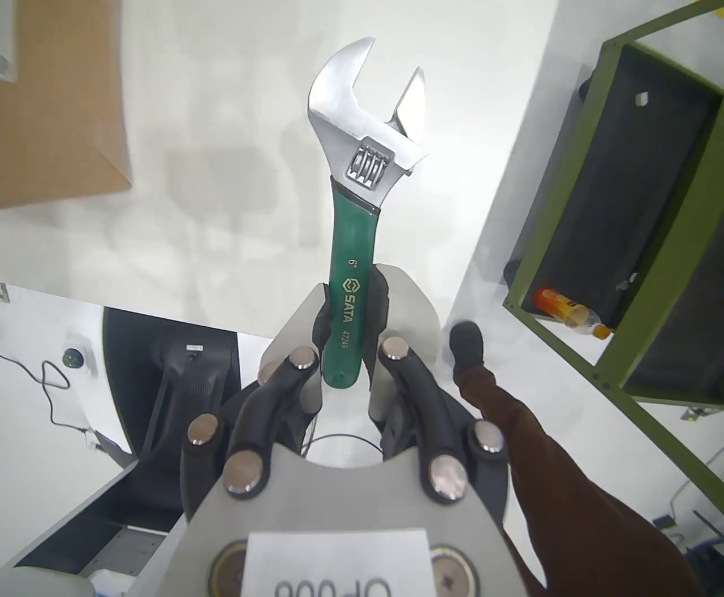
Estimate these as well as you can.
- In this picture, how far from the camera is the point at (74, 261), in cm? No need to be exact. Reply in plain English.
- The camera sees the point at (74, 261) at a depth of 20 cm.
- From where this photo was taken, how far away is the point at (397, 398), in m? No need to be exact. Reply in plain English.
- In this image, the depth of the point at (397, 398) is roughly 0.08 m.
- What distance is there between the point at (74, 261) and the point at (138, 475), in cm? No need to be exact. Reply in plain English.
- Going straight from the point at (74, 261) to the point at (138, 475) covers 65 cm.
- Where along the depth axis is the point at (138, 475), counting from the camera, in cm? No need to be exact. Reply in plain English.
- In camera coordinates, the point at (138, 475) has a depth of 59 cm.
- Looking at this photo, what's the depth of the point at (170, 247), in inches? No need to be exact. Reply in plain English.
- The point at (170, 247) lies at roughly 8 in from the camera.
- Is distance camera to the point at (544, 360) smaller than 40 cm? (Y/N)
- N
